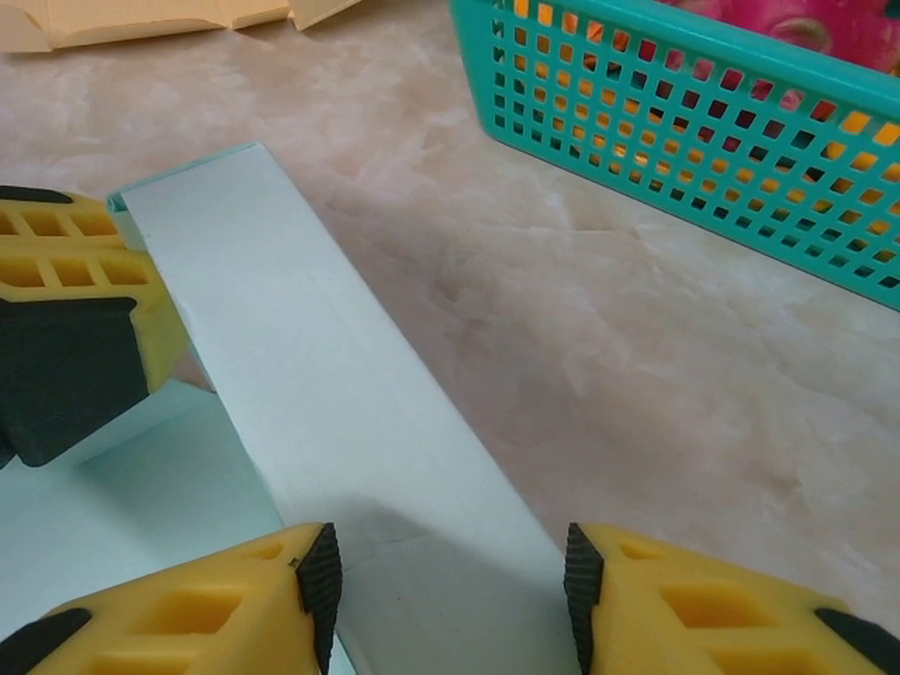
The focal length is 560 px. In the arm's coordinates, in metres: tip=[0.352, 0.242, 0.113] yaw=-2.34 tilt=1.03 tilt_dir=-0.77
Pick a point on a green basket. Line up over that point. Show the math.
Green basket: pixel (761, 139)
Spot straight below the gripper: (453, 559)
Gap right in the image ≈ 0.117 m
Gap up in the image ≈ 0.155 m
Image right, in the arm's axes = (cos(yaw), sin(yaw)) = (cos(-2.34), sin(-2.34)) = (-0.696, -0.718)
Image up, in the arm's axes = (-sin(yaw), cos(yaw)) = (0.718, -0.696)
Move = gap right × image right + gap up × image up = 0.117 × (-0.696, -0.718) + 0.155 × (0.718, -0.696) = (0.030, -0.192) m
New position = tip + move = (0.352, 0.242) + (0.030, -0.192) = (0.382, 0.050) m
Distance to move = √(0.030² + (-0.192)²) = 0.194 m
Lined up to begin with (within 0.02 m)? 0.194 ≥ 0.02, so no
